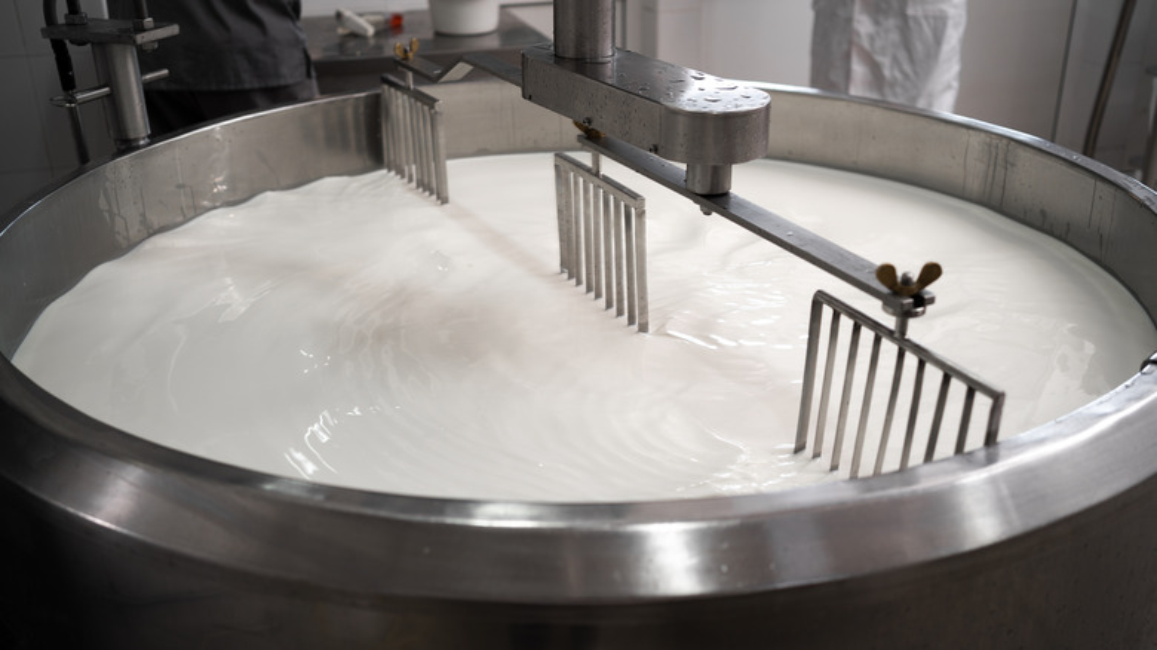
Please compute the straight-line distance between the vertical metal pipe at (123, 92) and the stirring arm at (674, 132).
3.5 ft
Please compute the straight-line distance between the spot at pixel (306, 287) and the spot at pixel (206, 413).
1.5 ft
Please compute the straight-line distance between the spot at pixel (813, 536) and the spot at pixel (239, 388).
3.1 ft
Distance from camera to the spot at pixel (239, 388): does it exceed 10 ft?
nope
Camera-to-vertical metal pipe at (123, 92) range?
8.6 ft
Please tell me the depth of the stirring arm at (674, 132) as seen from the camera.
6.6 ft
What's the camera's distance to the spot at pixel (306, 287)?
8.3 ft
